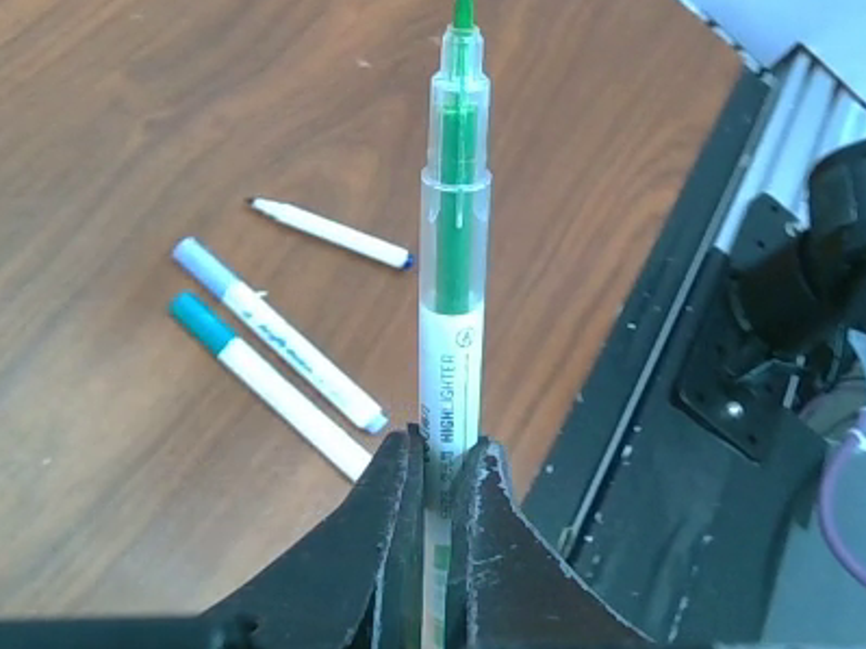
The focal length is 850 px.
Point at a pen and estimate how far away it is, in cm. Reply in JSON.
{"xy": [189, 311], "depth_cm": 36.8}
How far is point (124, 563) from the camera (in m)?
0.322
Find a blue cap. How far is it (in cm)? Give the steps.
Pixel: (205, 268)
Endpoints: (178, 244), (226, 287)
Apparent span = √((226 - 178)² + (287 - 244)²) = 64 px
Physical span ≈ 2.9 cm
Distance from the camera = focal length · physical span / apparent span = 850 · 2.9 / 64 = 38.5 cm
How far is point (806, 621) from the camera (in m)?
0.461
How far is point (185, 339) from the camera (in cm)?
36.9
